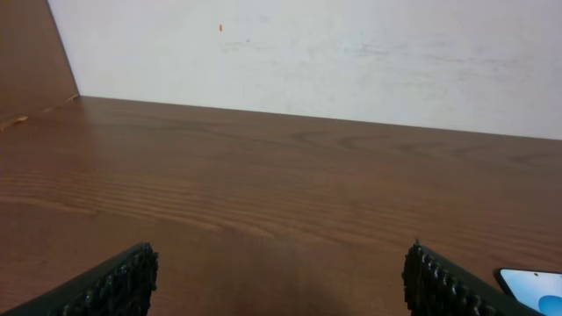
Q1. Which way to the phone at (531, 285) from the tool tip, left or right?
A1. right

